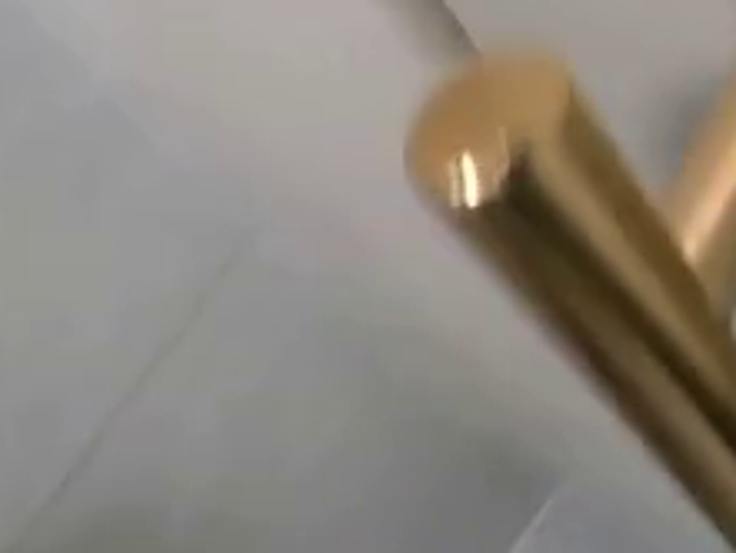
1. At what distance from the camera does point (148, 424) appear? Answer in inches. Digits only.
25.1
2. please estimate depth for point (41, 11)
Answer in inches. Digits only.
21.0
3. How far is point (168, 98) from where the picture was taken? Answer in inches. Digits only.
22.5
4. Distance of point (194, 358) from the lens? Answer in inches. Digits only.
25.3
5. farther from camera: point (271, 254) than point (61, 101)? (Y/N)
Y
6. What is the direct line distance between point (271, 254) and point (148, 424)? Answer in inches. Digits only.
4.9
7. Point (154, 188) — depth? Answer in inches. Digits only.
23.4
